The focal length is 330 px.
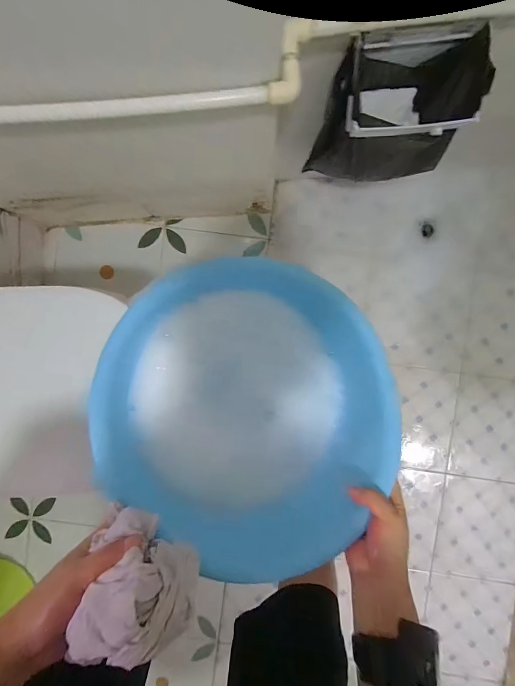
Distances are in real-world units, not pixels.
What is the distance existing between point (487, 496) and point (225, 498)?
3.136 feet

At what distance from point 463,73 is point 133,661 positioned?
2.788ft

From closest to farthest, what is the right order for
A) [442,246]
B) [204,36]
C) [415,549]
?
[204,36] < [442,246] < [415,549]

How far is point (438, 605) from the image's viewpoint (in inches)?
40.03

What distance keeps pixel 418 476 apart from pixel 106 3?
1216mm

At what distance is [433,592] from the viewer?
1.019 meters

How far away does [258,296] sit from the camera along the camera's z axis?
46.7 cm

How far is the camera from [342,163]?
2.255 ft

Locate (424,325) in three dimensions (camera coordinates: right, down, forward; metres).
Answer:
(0.504, -0.054, 0.986)

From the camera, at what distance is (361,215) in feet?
3.166

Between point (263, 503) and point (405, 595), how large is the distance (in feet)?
0.608

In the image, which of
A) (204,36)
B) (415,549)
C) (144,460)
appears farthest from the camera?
(415,549)

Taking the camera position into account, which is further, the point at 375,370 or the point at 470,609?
the point at 470,609

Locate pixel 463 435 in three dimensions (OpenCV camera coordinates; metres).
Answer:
(0.619, 0.279, 0.984)

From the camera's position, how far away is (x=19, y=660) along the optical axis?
0.270m

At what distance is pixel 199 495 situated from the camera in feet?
1.429

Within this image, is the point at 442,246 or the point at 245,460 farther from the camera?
the point at 442,246

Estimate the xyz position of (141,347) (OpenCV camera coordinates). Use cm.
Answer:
(-14.8, 0.6, 41.8)

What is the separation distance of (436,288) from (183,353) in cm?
82.9

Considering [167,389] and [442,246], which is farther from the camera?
[442,246]

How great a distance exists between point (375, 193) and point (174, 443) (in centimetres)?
86.9

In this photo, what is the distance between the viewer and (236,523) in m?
0.434

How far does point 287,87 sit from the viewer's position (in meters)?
0.435
